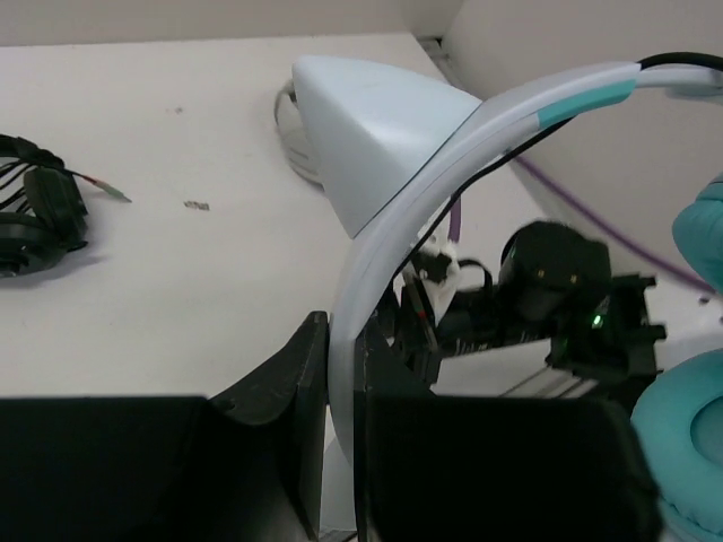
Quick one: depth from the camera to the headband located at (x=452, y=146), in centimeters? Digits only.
10.7

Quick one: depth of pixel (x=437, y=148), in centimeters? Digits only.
10.8

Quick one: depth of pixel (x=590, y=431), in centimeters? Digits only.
3.3

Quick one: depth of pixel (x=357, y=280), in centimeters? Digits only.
11.9

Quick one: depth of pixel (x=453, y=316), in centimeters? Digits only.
35.3

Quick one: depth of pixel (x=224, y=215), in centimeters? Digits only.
57.3

